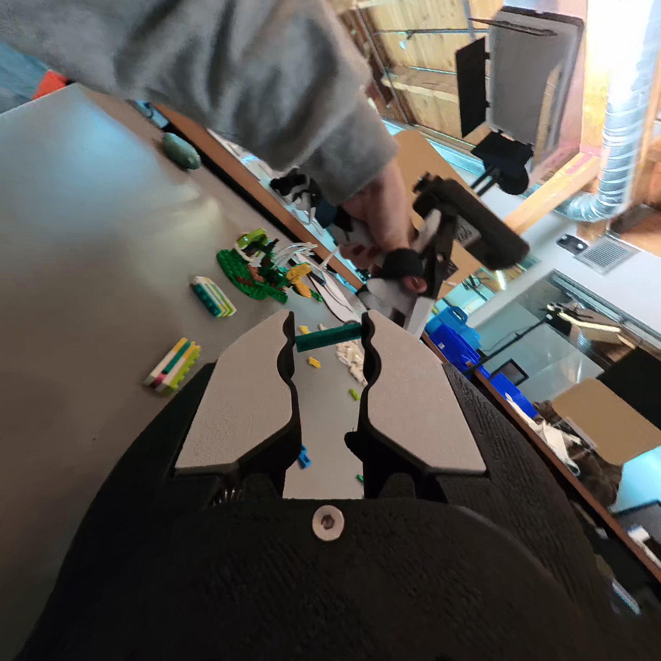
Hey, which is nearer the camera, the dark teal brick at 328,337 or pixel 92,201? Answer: the dark teal brick at 328,337
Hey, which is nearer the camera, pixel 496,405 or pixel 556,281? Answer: pixel 496,405
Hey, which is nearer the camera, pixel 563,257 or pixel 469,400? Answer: pixel 469,400
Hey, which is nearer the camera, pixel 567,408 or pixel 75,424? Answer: pixel 75,424
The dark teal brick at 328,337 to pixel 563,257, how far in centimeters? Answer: approximately 459.2 centimeters
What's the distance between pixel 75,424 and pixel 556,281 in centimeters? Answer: approximately 464.5 centimeters
